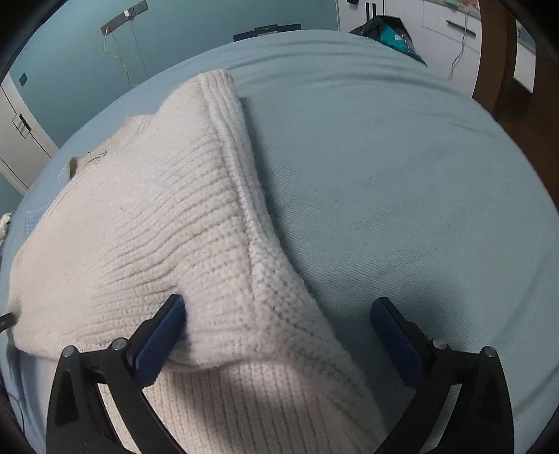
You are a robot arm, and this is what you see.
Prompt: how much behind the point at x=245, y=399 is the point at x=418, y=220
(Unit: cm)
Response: 3.3 cm

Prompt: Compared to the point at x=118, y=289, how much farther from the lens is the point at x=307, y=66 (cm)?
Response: 12.9 cm

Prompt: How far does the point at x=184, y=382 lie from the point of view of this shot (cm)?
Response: 8.6 cm

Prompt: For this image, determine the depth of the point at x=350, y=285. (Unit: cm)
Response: 10.3 cm

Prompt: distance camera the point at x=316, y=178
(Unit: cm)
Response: 13.4 cm

